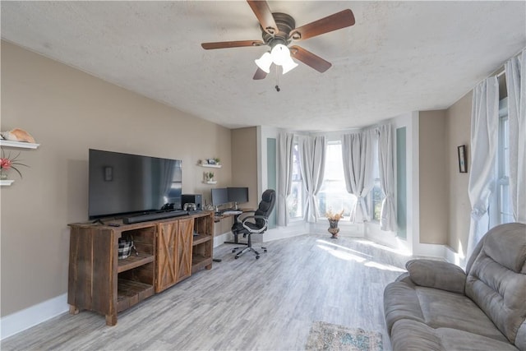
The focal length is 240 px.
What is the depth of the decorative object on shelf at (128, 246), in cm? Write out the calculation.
Edges: (126, 236), (126, 258)
Actual size ≈ 24.4 cm
Size in the image = 258 - 236 = 22 px
Distance from the camera = focal length × actual size / size in the image = 240 × 24.4 / 22 = 266.2 cm
